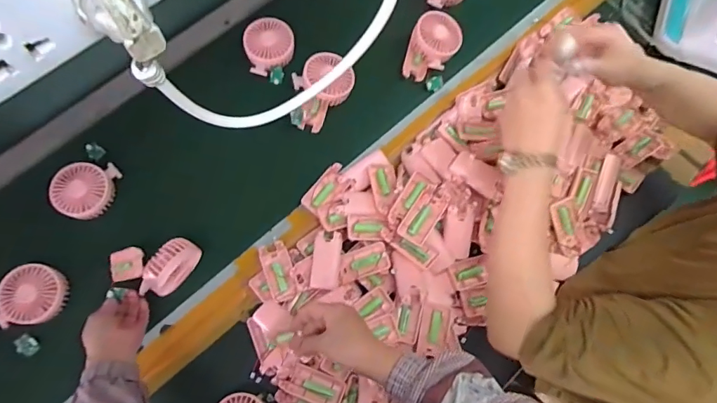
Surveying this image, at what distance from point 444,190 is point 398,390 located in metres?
0.342

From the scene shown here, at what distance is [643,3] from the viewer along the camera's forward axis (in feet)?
3.230

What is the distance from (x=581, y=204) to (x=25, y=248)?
0.891 meters

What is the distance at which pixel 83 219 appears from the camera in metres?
0.722

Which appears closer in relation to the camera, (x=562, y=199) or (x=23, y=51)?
(x=23, y=51)

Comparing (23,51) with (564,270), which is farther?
(564,270)

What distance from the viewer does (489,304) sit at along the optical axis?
22.27 inches

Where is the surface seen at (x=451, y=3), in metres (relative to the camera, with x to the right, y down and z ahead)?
(0.187, -0.396, 0.929)

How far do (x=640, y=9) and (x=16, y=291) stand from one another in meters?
1.274

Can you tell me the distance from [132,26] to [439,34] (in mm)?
750

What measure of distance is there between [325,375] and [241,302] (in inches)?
7.18

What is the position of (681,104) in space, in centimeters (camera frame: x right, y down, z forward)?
(46.3, -13.6, 65.9)

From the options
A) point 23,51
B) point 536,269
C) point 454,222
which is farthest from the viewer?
point 454,222

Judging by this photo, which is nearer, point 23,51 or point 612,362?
point 23,51

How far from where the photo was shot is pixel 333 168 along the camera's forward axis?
2.555 ft

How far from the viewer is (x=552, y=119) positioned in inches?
21.36

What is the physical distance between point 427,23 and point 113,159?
2.009 feet

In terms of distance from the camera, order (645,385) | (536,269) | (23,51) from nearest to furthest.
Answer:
(23,51) → (645,385) → (536,269)

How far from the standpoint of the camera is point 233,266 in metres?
0.733

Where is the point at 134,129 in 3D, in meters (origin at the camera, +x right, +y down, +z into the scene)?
(-0.373, -0.118, 0.745)

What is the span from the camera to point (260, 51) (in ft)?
2.738

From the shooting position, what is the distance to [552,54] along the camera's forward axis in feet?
1.965

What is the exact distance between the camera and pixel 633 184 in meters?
0.821
